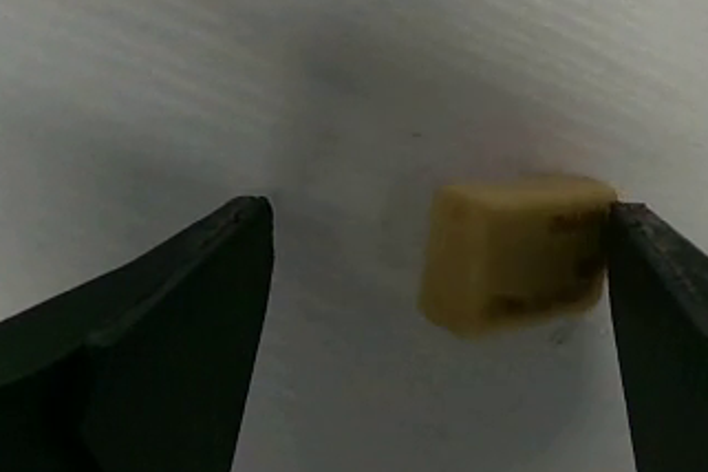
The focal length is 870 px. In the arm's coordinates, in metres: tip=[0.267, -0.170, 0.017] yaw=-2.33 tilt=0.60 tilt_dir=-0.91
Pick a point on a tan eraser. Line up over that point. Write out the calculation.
Tan eraser: pixel (515, 256)
Going straight down, the gripper lands at: (435, 220)
Error right in the picture: about 0.013 m
Error up in the picture: about -0.003 m
Picture right, in the arm's axes = (cos(yaw), sin(yaw)) = (cos(-2.33), sin(-2.33)) = (-0.688, -0.725)
Picture up, in the arm's axes = (-sin(yaw), cos(yaw)) = (0.725, -0.688)
Move = error right * picture right + error up * picture up = 0.013 * (-0.688, -0.725) + (-0.003) * (0.725, -0.688) = (-0.011, -0.007) m
Target = tip + move = (0.267, -0.170) + (-0.011, -0.007) = (0.256, -0.177) m
Length of the move = sqrt((-0.011)^2 + (-0.007)^2) = 0.013 m
Lined up before the move (within 0.02 m)? 0.013 < 0.02, so yes
